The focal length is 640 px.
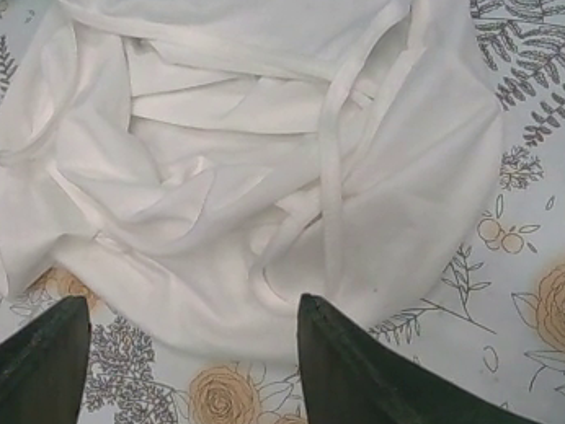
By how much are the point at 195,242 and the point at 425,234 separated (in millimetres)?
98

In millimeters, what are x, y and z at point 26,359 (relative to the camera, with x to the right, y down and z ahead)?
(-40, 23, 96)

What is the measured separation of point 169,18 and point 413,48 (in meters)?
0.119

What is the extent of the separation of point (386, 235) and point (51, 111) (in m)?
0.189

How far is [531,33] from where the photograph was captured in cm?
28.1

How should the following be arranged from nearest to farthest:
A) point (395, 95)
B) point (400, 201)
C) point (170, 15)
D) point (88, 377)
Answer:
point (400, 201), point (395, 95), point (170, 15), point (88, 377)

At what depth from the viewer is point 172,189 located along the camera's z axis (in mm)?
292

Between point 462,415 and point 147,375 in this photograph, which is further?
point 147,375

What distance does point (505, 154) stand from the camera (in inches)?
11.18

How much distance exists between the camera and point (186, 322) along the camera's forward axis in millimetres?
326

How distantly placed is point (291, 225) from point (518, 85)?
112mm

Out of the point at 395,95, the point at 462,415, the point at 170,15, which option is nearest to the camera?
the point at 462,415

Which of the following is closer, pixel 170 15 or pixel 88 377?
pixel 170 15

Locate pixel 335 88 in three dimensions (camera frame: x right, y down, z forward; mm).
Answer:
(22, -54, 287)

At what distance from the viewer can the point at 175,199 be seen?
28.8 centimetres

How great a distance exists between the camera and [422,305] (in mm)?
292

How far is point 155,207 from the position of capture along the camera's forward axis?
0.293 meters

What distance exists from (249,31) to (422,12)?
3.22 inches

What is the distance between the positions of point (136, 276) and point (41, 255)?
0.052 meters

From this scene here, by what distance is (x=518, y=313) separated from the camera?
0.914 ft

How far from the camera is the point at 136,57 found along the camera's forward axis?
0.331 meters

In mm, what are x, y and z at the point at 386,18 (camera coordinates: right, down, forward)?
(43, -82, 281)

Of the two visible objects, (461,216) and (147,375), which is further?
(147,375)
